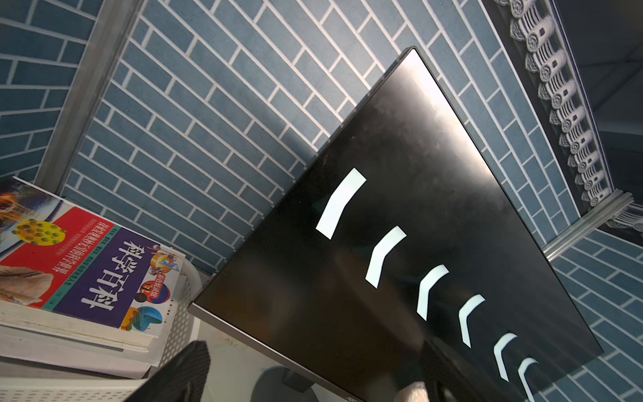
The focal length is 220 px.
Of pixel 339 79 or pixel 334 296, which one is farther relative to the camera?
pixel 339 79

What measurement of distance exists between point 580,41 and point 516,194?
1.083 ft

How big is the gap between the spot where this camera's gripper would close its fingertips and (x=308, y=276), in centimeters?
19.2

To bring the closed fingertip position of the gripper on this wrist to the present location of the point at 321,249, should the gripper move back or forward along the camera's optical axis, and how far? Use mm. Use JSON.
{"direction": "forward", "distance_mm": 177}

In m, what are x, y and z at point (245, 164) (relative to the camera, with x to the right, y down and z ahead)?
(-0.160, -0.111, 0.522)

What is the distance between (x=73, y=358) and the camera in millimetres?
278

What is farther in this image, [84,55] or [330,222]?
[84,55]

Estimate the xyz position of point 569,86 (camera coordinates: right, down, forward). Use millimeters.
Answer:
(589, -281, 521)

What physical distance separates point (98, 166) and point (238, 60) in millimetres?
371

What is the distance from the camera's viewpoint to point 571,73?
0.509 metres

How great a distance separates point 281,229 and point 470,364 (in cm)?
20.5

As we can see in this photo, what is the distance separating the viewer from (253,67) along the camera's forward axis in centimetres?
44.9

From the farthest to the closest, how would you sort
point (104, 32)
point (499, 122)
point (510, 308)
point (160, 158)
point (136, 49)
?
1. point (499, 122)
2. point (160, 158)
3. point (136, 49)
4. point (104, 32)
5. point (510, 308)

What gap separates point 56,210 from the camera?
0.335 m

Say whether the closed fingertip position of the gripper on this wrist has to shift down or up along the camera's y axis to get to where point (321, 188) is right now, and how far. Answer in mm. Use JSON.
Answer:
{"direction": "up", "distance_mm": 78}

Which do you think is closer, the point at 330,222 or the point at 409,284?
the point at 330,222

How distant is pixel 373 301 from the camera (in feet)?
1.016

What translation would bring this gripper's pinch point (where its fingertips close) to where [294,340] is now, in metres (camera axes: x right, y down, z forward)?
(-0.028, 0.119, 0.233)

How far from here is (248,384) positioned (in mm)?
465

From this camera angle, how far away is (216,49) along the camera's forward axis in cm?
43.2

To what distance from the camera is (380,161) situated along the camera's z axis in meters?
0.237

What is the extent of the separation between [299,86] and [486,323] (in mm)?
519

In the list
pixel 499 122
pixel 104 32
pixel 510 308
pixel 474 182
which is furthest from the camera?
pixel 499 122

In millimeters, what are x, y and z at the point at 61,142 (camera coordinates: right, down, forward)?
(-486, -133, 433)

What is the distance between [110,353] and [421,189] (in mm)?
432

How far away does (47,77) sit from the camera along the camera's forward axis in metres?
0.358

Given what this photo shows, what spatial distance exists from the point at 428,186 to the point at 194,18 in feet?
1.602
